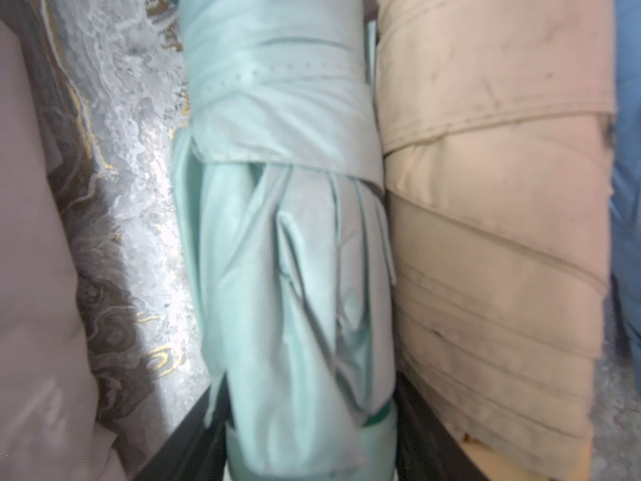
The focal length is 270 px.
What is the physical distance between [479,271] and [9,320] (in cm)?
12.1

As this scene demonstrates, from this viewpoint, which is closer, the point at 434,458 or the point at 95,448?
the point at 434,458

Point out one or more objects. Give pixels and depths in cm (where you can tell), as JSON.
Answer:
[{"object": "cream umbrella", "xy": [496, 249], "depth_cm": 6.6}, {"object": "mint umbrella", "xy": [284, 249]}]

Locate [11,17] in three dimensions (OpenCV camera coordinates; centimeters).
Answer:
(-10.3, -6.9, 8.3)

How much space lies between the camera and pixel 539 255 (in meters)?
0.065

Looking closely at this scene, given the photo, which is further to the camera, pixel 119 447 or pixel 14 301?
pixel 119 447

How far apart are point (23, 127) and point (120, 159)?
0.082 feet

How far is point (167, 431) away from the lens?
0.344 feet

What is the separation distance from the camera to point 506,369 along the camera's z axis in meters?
0.072

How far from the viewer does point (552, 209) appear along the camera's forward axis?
0.206ft

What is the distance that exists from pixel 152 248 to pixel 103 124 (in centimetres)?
4.3

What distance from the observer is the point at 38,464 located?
69mm

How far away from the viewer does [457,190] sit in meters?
0.067

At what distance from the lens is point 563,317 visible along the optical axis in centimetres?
6.7

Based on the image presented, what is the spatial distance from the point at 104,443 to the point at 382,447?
94 mm

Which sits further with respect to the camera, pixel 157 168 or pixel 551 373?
pixel 157 168

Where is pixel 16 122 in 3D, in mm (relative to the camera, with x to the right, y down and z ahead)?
(-91, -33, 75)

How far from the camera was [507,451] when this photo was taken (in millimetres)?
77
